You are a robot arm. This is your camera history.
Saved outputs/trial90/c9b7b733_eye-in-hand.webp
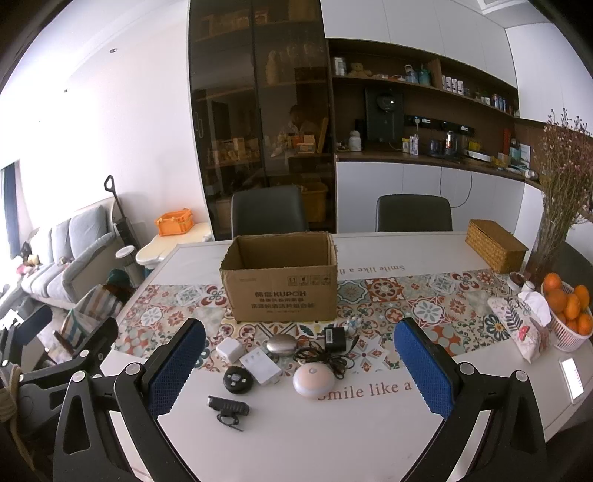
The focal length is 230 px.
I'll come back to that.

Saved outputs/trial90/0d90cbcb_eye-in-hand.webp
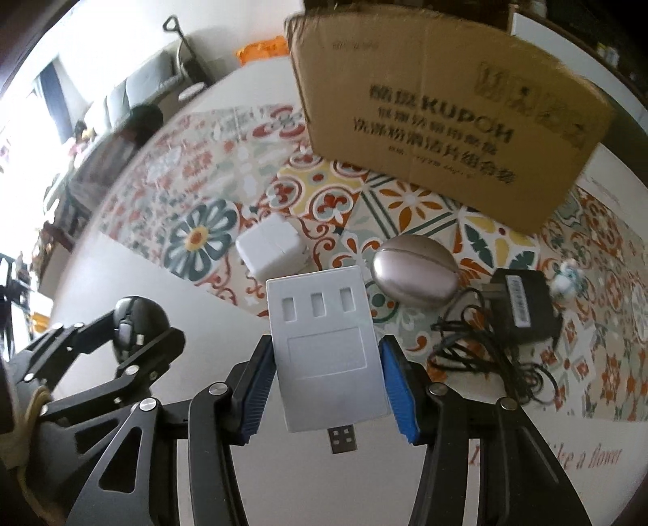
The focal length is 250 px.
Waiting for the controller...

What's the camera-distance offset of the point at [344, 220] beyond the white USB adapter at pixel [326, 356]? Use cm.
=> 10.0
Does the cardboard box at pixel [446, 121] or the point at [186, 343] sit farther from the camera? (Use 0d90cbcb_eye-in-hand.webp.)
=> point at [186, 343]
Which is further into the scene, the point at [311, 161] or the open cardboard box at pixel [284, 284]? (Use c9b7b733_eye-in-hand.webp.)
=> point at [311, 161]
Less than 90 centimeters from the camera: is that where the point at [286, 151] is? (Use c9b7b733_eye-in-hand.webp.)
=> no
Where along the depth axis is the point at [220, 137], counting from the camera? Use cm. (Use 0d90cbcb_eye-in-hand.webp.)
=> 30.0
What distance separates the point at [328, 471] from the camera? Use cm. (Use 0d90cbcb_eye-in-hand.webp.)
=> 13.4
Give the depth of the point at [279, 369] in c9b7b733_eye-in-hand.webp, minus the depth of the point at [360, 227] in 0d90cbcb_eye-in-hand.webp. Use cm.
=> 17.9
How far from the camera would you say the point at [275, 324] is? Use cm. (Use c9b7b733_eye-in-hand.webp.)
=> 50.2
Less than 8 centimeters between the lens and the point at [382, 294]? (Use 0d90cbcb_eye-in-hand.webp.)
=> no
